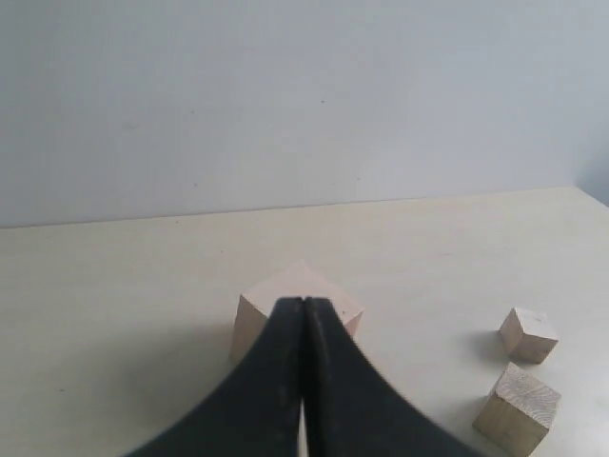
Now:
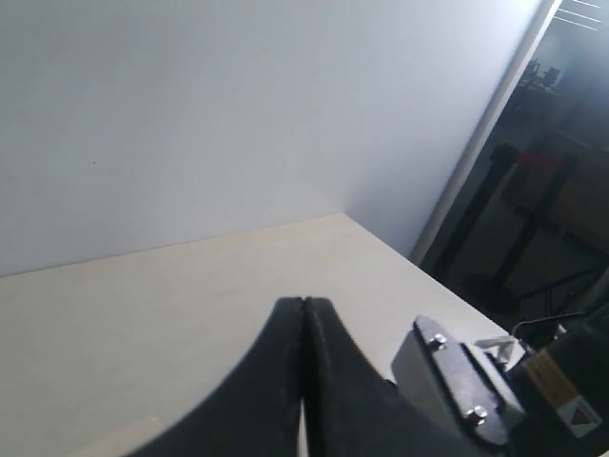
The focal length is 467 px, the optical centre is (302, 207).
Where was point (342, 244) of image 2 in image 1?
[577, 218]
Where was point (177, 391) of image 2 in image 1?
[402, 345]
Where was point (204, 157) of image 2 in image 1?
[428, 102]
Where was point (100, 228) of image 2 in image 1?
[319, 171]
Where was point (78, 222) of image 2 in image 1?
[301, 163]
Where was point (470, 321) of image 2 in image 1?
out of view
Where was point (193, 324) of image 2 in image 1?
[412, 279]
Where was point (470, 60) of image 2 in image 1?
out of view
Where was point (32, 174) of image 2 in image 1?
[268, 108]
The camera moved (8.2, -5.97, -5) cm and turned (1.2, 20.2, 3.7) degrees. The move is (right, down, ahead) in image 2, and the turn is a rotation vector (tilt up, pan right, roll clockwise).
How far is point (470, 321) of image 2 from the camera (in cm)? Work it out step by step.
Match in image 1: out of view, so can't triangulate
Depth ≈ 89.1 cm
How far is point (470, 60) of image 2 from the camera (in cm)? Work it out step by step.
Match in image 1: out of view, so can't triangulate
Depth ≈ 116.9 cm
